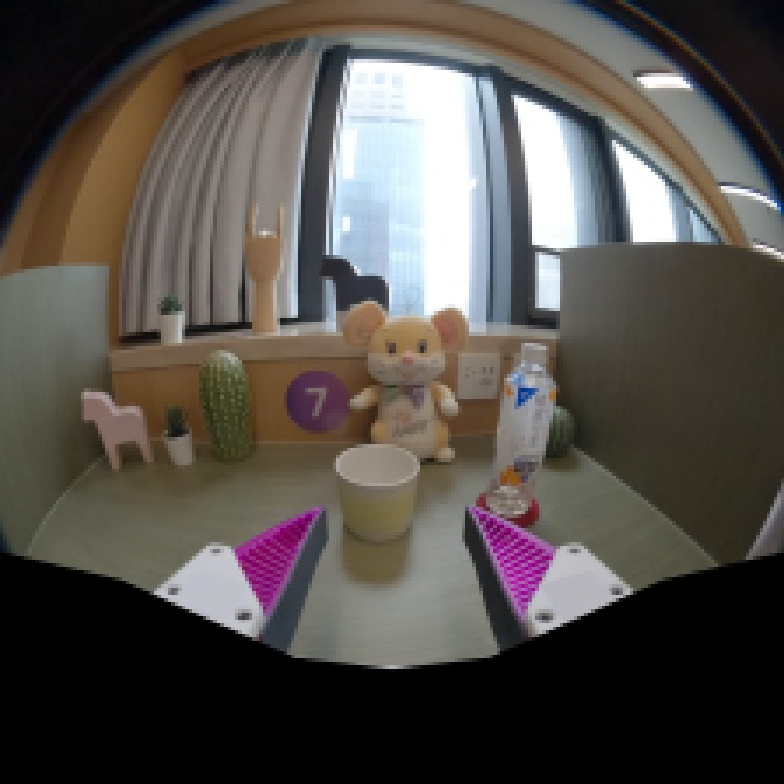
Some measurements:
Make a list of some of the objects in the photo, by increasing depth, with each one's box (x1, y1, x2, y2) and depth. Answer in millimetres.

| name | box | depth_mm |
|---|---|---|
| clear plastic bottle | [486, 343, 556, 518] | 308 |
| red round coaster | [476, 494, 539, 528] | 340 |
| pale yellow cup | [336, 444, 420, 542] | 379 |
| small potted plant | [164, 406, 196, 466] | 425 |
| tall green cactus | [200, 350, 252, 462] | 428 |
| plush mouse toy | [343, 301, 469, 462] | 434 |
| small potted plant | [158, 294, 186, 346] | 463 |
| round green cactus | [546, 406, 578, 458] | 479 |
| wooden hand model | [245, 203, 284, 332] | 533 |
| black horse figurine | [322, 256, 388, 322] | 563 |
| white power outlet | [458, 354, 500, 399] | 564 |

